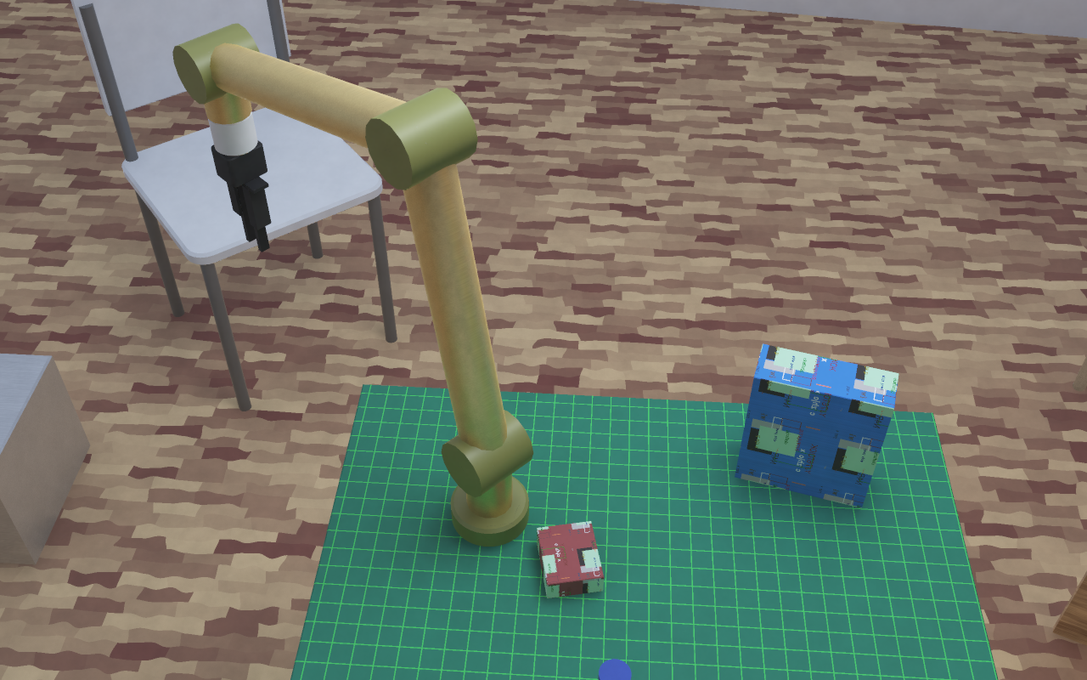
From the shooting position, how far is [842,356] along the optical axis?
267.7cm

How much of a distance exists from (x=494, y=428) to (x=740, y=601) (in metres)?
0.364

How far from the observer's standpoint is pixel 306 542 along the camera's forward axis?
90.18 inches

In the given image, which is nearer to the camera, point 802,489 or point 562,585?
point 562,585

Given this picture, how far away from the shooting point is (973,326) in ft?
9.027

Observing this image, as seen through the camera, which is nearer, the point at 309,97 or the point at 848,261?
the point at 309,97

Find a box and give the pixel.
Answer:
[569, 559]

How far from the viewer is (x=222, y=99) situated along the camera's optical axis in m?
1.405

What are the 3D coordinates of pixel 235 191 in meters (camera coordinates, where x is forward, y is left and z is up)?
(1.543, 0.420, 0.202)

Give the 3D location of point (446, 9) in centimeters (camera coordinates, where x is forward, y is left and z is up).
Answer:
(386.3, 33.2, 112.7)

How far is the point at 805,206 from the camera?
3.090 m

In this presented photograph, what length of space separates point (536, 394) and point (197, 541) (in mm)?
1035

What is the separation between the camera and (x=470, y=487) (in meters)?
1.339

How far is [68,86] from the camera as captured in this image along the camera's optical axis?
3.509 metres

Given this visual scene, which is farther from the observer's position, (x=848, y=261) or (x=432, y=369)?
(x=848, y=261)

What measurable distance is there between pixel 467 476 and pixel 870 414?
1.581 ft

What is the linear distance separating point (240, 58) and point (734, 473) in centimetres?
80.9

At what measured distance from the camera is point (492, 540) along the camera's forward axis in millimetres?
1397
